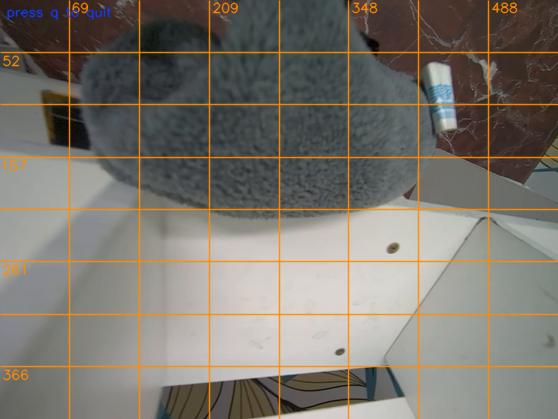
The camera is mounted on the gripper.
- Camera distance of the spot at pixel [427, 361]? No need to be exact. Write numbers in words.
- sixteen centimetres
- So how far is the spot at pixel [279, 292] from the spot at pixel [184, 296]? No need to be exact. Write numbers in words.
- five centimetres
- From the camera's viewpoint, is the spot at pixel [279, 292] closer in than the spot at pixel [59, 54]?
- yes
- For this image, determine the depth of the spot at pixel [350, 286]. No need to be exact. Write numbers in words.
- fifteen centimetres
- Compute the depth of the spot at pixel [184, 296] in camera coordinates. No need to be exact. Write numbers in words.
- thirteen centimetres
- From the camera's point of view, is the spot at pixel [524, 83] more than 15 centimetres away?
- yes
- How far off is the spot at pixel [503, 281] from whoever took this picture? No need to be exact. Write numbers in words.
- twelve centimetres
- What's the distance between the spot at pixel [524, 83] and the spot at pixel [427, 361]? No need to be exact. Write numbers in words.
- forty-six centimetres
